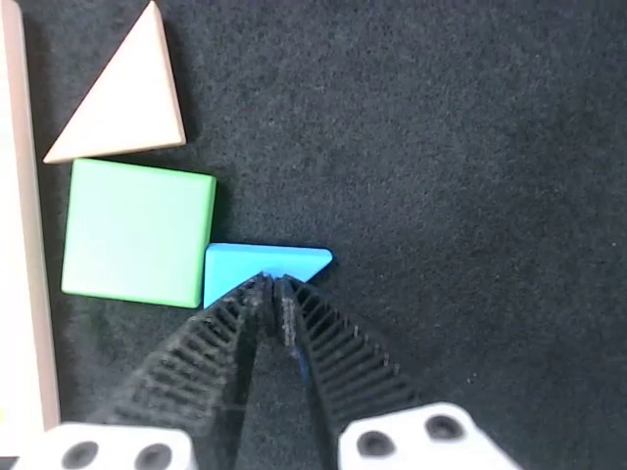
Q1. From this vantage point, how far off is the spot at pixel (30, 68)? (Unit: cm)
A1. Roughly 12.2cm.

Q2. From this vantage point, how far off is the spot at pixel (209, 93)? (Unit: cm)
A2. Its depth is about 12.6cm.

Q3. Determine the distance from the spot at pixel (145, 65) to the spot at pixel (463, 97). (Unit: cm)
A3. The distance is about 8.9cm.

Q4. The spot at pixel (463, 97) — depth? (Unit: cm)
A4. Roughly 12.9cm.

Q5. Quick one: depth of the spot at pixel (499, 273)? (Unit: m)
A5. 0.136m.

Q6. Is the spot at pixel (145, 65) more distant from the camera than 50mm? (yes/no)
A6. yes

